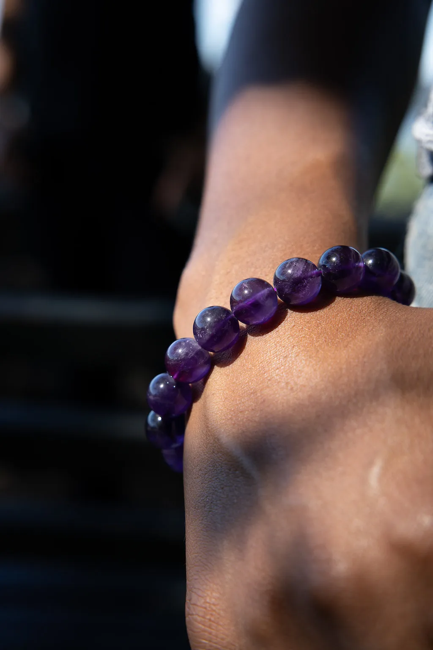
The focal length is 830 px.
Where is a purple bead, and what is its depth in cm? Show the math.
Pixel: (341, 269)
Edge pixels: (339, 246), (344, 292)
Span in pixels = sqrt((344 - 339)^2 + (292 - 246)^2) = 46 px
Actual span ≈ 1.2 cm
Distance = focal length * actual span / span in pixels = 830 * 1.2 / 46 = 21.7 cm
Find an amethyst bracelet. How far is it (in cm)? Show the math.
Pixel: (259, 312)
Edge pixels: (148, 402), (385, 249)
Span in pixels = sqrt((385 - 148)^2 + (402 - 249)^2) = 282 px
Actual span ≈ 7.1 cm
Distance = focal length * actual span / span in pixels = 830 * 7.1 / 282 = 20.9 cm
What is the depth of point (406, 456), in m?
0.173
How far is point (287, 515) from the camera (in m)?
0.178
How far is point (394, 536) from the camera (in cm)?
16.8
